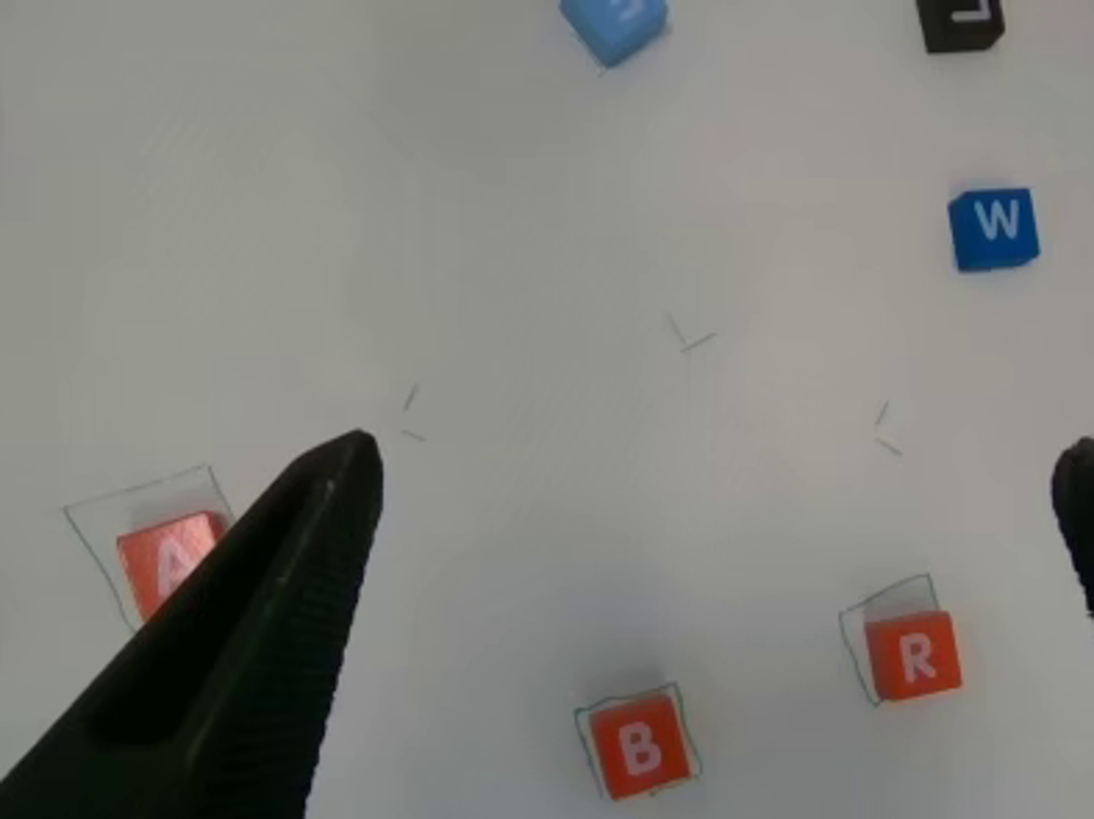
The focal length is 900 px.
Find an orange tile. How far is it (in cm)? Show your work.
Position in the image: (914, 653)
Edge pixels: (873, 664), (955, 648)
Apparent span = √((955 − 873)² + (664 − 648)²) = 84 px
Actual span ≈ 3.2 cm
Distance from the camera = focal length × actual span / apparent span = 900 × 3.2 / 84 = 34.3 cm
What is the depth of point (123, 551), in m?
0.29
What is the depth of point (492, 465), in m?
0.33
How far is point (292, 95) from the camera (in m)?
0.33
